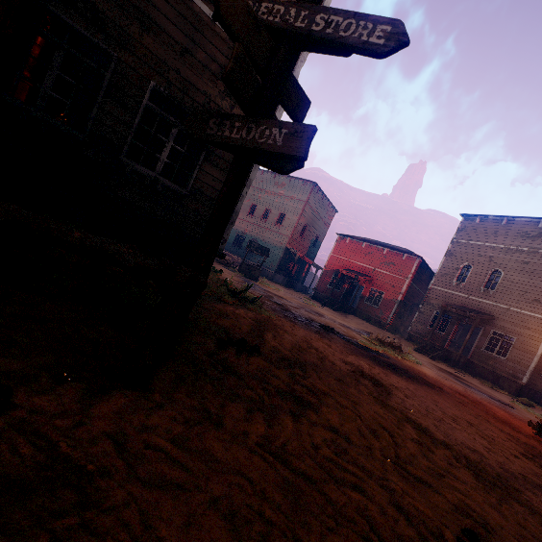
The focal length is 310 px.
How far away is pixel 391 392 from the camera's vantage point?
558 centimetres

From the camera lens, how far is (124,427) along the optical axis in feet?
5.52

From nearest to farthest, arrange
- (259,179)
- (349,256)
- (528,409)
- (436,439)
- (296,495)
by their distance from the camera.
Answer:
(296,495)
(436,439)
(528,409)
(349,256)
(259,179)

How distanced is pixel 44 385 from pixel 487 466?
197 inches

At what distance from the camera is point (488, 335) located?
20679 millimetres

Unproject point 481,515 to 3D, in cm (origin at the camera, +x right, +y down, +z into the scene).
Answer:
(176, 206, 257)

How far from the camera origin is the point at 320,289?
103 ft

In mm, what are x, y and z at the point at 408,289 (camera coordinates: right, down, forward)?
(11992, 1734, 27457)

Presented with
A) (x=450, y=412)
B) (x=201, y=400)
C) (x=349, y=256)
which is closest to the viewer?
(x=201, y=400)

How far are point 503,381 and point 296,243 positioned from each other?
21147 mm

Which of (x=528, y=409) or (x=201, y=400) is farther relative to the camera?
(x=528, y=409)

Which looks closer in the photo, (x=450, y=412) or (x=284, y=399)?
(x=284, y=399)

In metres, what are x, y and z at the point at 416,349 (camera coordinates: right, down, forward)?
(9.52, 5.21, 20.47)

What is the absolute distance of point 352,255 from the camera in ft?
99.3

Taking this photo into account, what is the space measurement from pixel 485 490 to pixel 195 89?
24.3 feet

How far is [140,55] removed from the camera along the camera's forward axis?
17.7 feet

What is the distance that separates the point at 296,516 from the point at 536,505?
3.42m

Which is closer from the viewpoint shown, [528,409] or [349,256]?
[528,409]

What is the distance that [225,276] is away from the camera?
13.7m

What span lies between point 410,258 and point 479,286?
5.76 m

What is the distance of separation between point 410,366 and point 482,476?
8.28 m

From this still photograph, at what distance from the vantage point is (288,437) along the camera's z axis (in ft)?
7.76

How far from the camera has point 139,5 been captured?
17.2 ft
